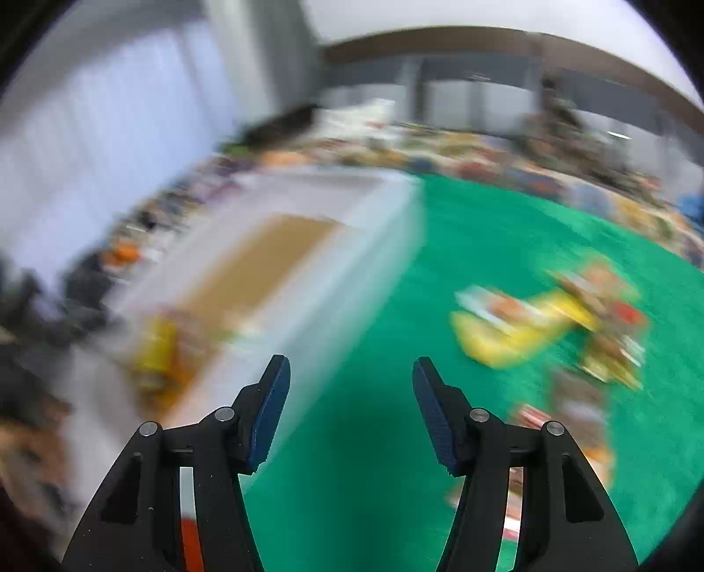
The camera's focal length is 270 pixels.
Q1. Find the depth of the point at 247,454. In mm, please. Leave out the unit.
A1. 61

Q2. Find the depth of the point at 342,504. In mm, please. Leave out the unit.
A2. 180

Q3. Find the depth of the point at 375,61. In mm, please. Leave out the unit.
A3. 1056

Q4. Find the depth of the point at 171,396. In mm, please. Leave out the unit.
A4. 269

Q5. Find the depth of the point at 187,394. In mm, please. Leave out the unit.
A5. 275

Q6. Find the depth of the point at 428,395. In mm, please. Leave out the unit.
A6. 92

